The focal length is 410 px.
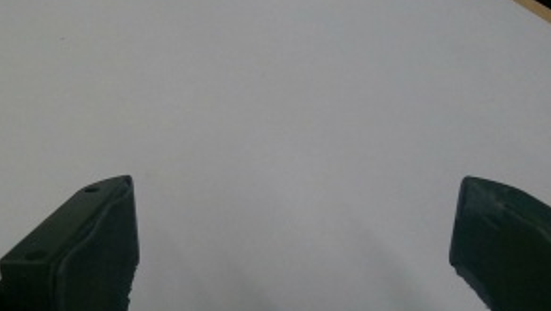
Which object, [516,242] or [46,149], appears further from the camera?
[46,149]

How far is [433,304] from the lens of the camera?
149 mm

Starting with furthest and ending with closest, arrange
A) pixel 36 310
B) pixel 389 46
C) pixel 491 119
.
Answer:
pixel 389 46 > pixel 491 119 > pixel 36 310

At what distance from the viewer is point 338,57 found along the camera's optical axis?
246 mm

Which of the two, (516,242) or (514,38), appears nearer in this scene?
(516,242)

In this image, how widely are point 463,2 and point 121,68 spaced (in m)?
0.284

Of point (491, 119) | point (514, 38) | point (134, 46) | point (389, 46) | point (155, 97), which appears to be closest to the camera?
point (155, 97)

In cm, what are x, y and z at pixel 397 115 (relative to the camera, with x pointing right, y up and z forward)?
(6.4, 2.1, 22.1)

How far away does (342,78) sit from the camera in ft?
0.762

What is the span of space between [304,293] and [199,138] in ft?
0.259

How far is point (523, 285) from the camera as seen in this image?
2.98 inches

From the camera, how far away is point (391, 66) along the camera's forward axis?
0.252m

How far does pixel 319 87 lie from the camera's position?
0.222m

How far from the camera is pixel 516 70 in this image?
11.24 inches

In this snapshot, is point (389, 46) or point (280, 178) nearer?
point (280, 178)

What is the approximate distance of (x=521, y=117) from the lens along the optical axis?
0.248 m

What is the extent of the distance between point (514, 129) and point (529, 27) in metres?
0.153

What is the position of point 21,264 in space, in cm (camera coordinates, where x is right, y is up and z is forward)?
(-3.8, -1.6, 5.9)

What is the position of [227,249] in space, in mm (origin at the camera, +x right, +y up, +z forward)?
(-17, -34, 145)

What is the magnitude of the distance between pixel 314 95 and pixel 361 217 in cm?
7.6

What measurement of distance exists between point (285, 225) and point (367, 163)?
0.056 m

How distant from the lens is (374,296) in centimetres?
14.6

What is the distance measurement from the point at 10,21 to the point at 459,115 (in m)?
0.242
